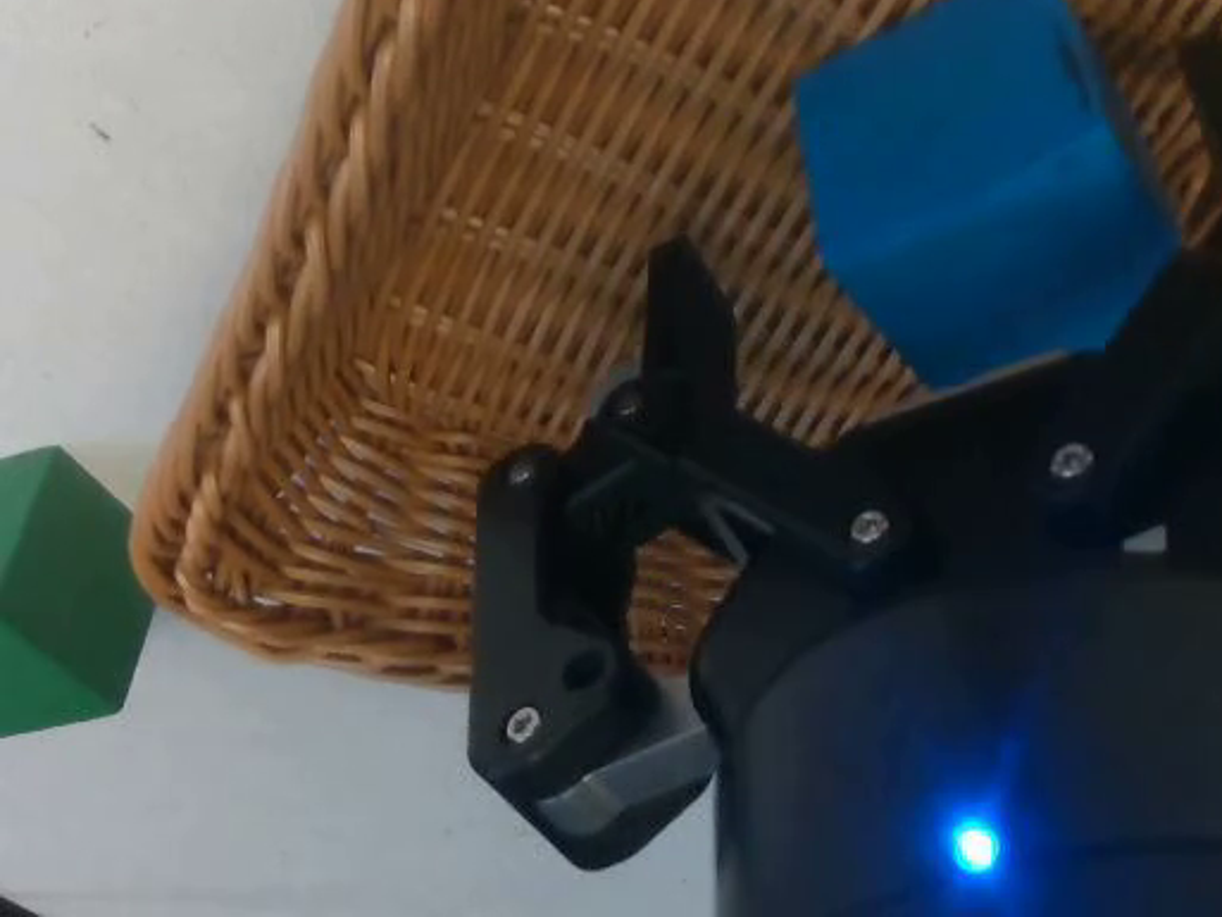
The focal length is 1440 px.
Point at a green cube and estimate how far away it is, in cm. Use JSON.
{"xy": [77, 608], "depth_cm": 35.9}
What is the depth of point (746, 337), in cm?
31.4
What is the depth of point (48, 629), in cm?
34.8
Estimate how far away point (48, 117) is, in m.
0.293
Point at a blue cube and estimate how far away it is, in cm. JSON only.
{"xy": [992, 213], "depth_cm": 22.3}
